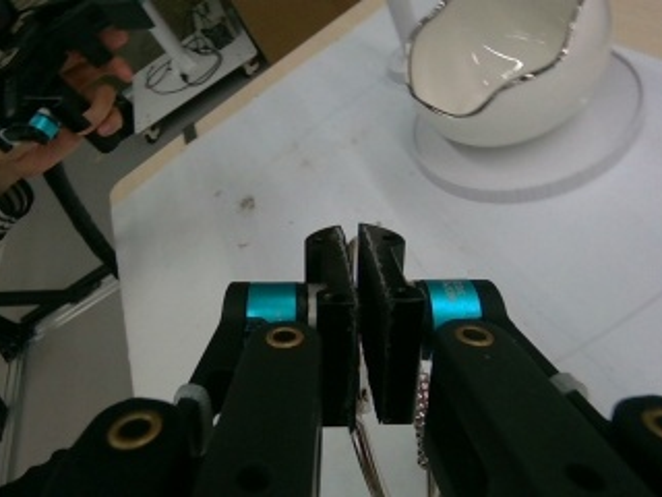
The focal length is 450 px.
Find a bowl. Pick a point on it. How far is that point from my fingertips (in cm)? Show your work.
Where the fingertips would meet: pixel (339, 274), depth ≈ 11.2 cm
Bowl: pixel (505, 56), depth ≈ 34.6 cm
Forward = object depth − fingertip depth = 34.6 − 11.2 = 23.4 cm
Right of the fingertips ≈ 14.8 cm
Down from the fingertips ≈ -15.4 cm
Straight-line distance = √(forward² + right² + down²) = √(23.4² + 14.8² + (-15.4)²) = 31.7 cm
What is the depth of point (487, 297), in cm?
8.2
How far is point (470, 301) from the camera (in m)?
0.081
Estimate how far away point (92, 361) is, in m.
1.446
